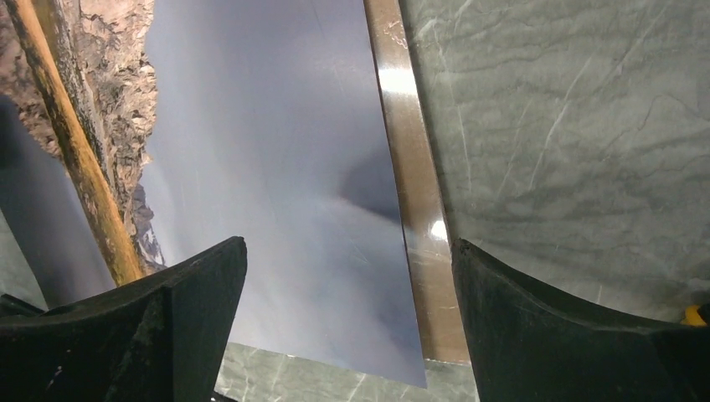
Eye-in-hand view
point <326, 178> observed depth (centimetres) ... 18
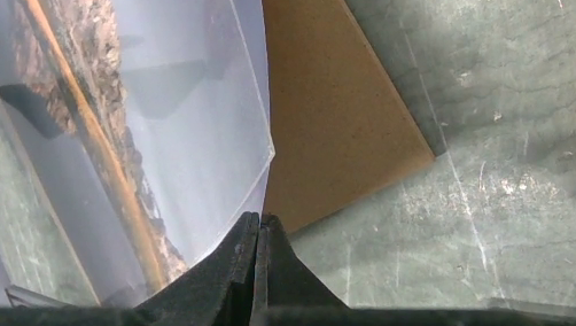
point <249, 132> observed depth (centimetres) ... 22
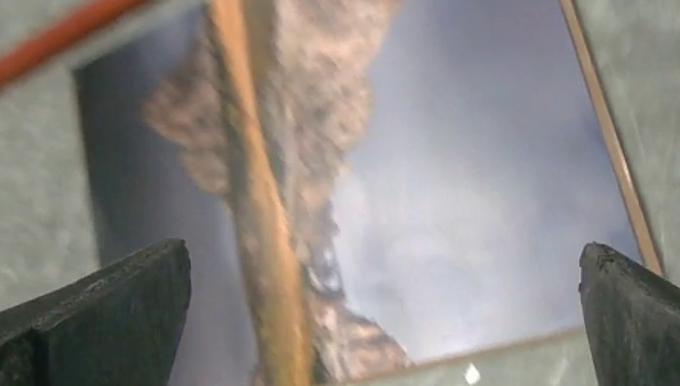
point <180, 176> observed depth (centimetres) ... 52
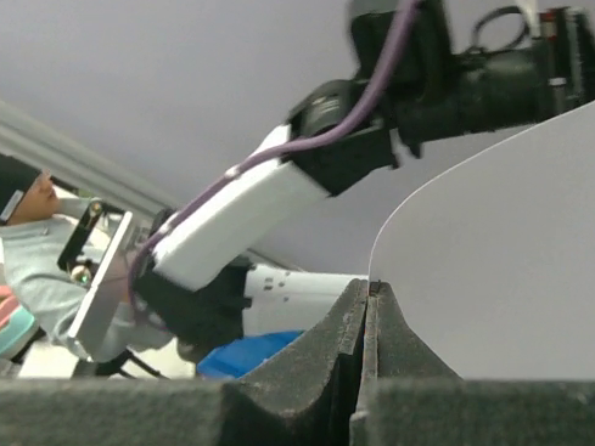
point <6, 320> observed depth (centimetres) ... 259
